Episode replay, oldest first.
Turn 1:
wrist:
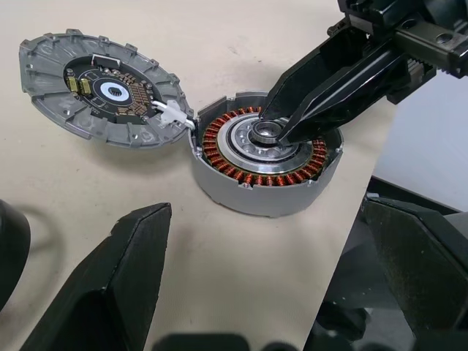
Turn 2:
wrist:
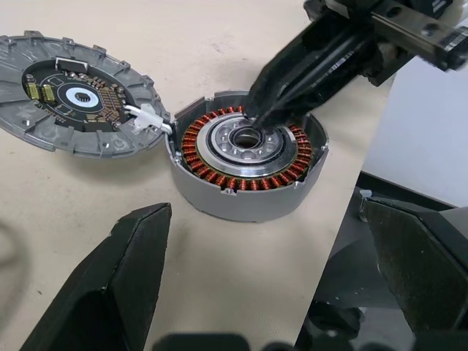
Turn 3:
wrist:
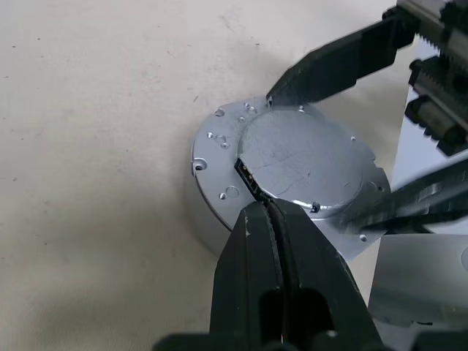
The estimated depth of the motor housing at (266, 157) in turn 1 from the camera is one hundred fifty-eight millimetres.
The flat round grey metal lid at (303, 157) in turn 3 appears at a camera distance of one hundred eighteen millimetres.
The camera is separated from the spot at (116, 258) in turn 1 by sixty-five millimetres.
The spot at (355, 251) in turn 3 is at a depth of one hundred three millimetres.
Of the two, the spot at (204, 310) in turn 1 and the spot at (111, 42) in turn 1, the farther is the spot at (111, 42) in turn 1.
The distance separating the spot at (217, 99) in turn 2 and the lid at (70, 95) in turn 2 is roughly eighty-three millimetres.
